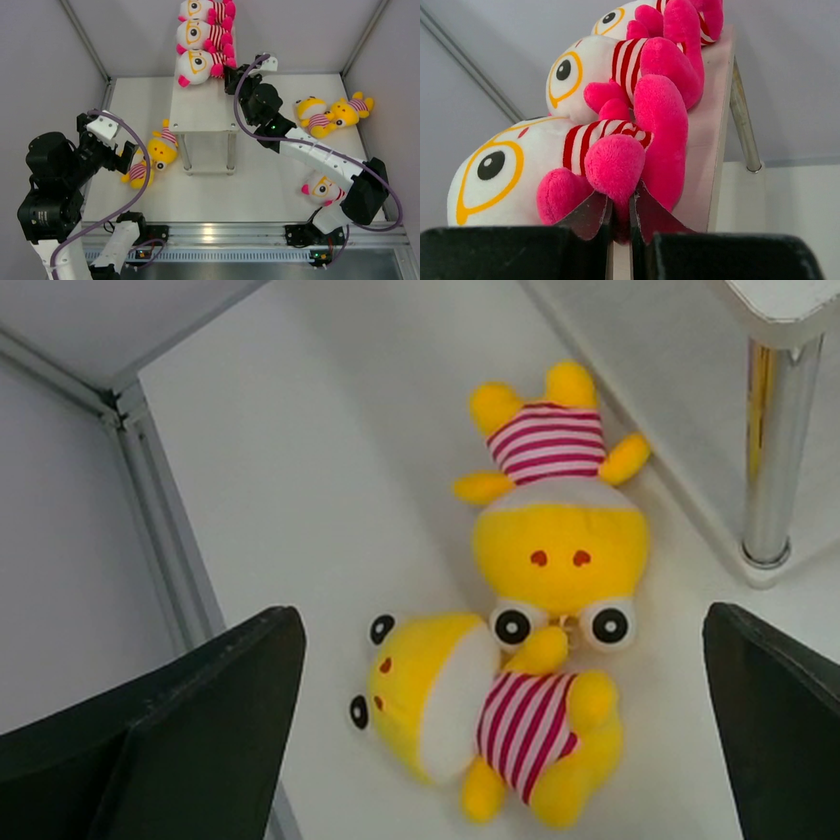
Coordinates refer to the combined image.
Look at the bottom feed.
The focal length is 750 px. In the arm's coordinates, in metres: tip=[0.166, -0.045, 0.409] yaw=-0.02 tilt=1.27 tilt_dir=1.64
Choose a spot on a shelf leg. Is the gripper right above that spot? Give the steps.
Shelf leg: at (770, 451)
Spot straight below the gripper: (683, 769)
Gap right in the picture ≈ 0.068 m
Gap up in the picture ≈ 0.112 m
Picture right, in the arm's axes = (cos(yaw), sin(yaw)) = (cos(-0.02), sin(-0.02)) = (1.000, -0.020)
Picture up, in the arm's axes = (-sin(yaw), cos(yaw)) = (0.020, 1.000)
Move = gap right · picture right + gap up · picture up = 0.068 · (1.000, -0.020) + 0.112 · (0.020, 1.000) = (0.070, 0.111) m
New position = tip + move = (0.166, -0.045) + (0.070, 0.111) = (0.236, 0.066) m
Length of the move = √(0.070² + 0.111²) = 0.131 m
Lined up (within 0.02 m)? 0.131 ≥ 0.02, so no
